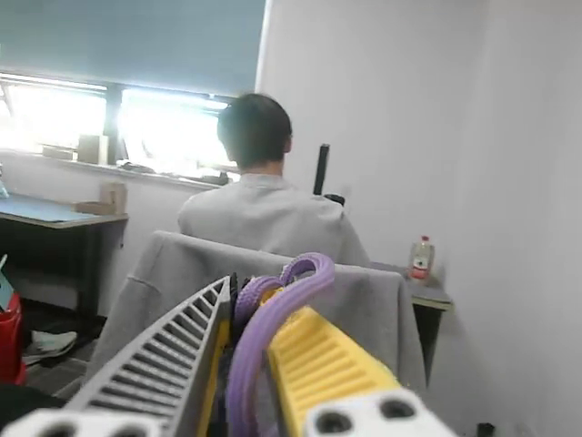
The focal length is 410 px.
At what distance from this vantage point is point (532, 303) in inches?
61.52

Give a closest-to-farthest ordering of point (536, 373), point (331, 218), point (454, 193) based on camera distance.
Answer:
point (331, 218) < point (536, 373) < point (454, 193)

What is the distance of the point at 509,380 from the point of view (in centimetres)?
167.9

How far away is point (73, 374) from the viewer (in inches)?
76.53

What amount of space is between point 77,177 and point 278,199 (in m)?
2.006

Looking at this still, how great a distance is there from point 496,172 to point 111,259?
6.966ft

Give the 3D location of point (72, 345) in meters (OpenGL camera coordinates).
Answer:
(-1.089, -0.693, -2.170)

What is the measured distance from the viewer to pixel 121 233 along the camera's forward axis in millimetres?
2457

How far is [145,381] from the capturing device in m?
0.085

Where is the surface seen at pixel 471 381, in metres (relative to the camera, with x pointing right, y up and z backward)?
(0.858, -0.751, -1.843)

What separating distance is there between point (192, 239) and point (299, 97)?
63.21 inches

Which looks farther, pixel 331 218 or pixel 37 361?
pixel 37 361

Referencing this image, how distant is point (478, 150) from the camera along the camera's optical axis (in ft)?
6.395

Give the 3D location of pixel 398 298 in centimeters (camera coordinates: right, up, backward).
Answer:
(21.3, -15.1, -73.5)

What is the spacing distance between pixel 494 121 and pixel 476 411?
1.300 m

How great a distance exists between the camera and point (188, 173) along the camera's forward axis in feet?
7.954

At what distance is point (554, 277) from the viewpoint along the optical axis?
1448mm

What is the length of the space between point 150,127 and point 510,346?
2.141m

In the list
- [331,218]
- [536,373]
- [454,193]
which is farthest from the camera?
[454,193]

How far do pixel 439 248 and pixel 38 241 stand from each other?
7.511 ft

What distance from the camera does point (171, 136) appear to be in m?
2.424

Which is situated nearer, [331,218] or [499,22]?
[331,218]
